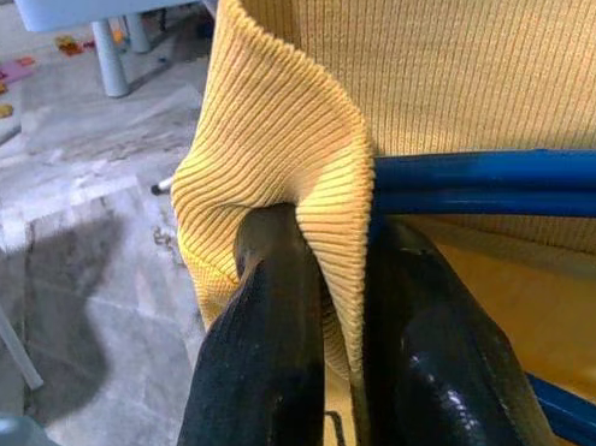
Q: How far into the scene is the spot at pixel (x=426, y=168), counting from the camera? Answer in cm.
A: 8.3 cm.
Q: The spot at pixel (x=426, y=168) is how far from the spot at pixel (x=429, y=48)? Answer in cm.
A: 2.7 cm.
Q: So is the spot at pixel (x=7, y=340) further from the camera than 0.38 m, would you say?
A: Yes.
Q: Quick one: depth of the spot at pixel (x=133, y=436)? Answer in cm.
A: 83.8 cm.
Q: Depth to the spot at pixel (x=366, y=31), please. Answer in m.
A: 0.089 m.
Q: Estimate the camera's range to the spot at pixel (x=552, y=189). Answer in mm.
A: 73 mm.
